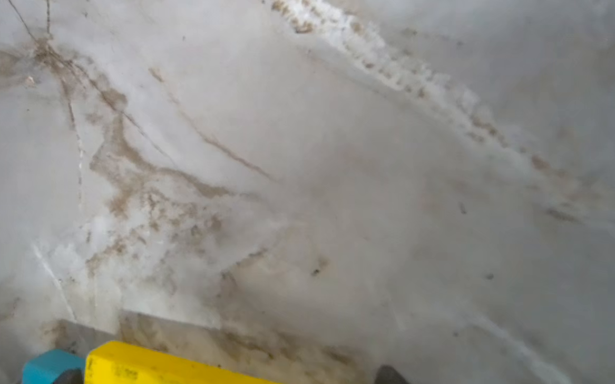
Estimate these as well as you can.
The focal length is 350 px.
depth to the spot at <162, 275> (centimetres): 11.8
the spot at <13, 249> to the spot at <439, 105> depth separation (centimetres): 2.6
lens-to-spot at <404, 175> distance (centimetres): 10.6
